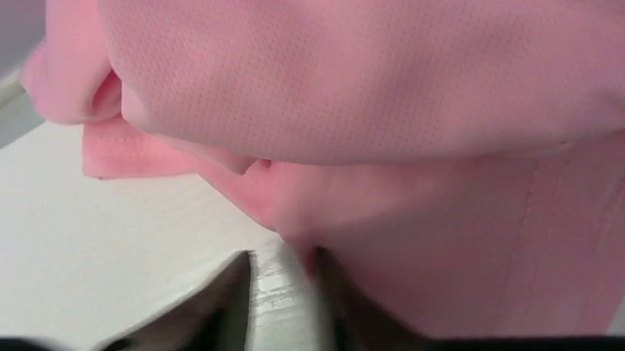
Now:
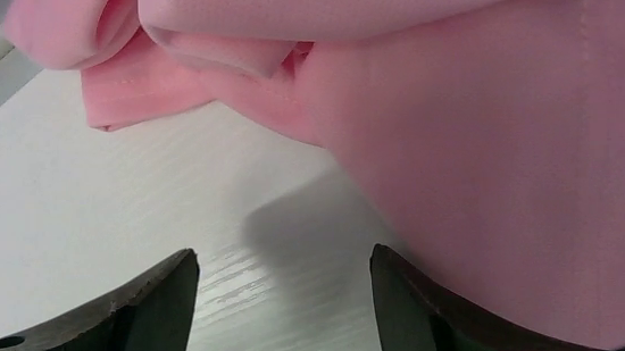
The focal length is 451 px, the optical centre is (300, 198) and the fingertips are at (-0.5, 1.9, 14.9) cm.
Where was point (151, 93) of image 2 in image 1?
[143, 154]
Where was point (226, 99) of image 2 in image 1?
[205, 174]
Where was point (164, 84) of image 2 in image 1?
[155, 148]
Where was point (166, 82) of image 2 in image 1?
[157, 147]
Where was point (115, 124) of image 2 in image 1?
[108, 176]
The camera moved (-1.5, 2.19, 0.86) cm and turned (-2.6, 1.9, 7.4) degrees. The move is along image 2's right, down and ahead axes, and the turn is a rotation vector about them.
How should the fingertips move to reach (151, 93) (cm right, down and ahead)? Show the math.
Match in image 1: (143, 154)
Lens distortion: small
With the camera's turn undone = (143, 154) rotated by (2.6, -1.9, -7.4) degrees = (120, 155)
Disparity in y = 155 - 93 = 62 px
Pixels from centre = 155 - 198 = -43 px
Depth = (focal length · move down - pixels from centre · move ahead) / disparity = (451 · 2.19 - (-43) · 0.86) / 62 = (987.69 - (-36.98)) / 62 = 1024.67 / 62 = 16.5 cm
Right of the camera = (x - centre x) · depth / focal length = (151 - 300) · 16.5 / 451 = -5.5 cm
Down from the camera = (y - centre y) · depth / focal length = (93 - 198) · 16.5 / 451 = -3.8 cm
From the fingertips = (right, down, depth) - fingertips = (-5.5, -3.8, 16.5) - (-0.5, 1.9, 14.9) = (-5.0, -5.7, 1.6) cm
Between the fingers? no
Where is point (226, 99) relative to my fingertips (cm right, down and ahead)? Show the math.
Match in image 1: (205, 174)
Lens distortion: small
With the camera's turn undone = (205, 174) rotated by (2.6, -1.9, -7.4) degrees = (185, 167)
Disparity in y = 167 - 99 = 68 px
Pixels from centre = 167 - 198 = -31 px
Depth = (focal length · move down - pixels from centre · move ahead) / disparity = (451 · 2.19 - (-31) · 0.86) / 68 = (987.69 - (-26.66)) / 68 = 1014.35 / 68 = 14.9 cm
Right of the camera = (x - centre x) · depth / focal length = (226 - 300) · 14.9 / 451 = -2.4 cm
Down from the camera = (y - centre y) · depth / focal length = (99 - 198) · 14.9 / 451 = -3.3 cm
From the fingertips = (right, down, depth) - fingertips = (-2.4, -3.3, 14.9) - (-0.5, 1.9, 14.9) = (-1.9, -5.2, 0.0) cm
Between the fingers? no
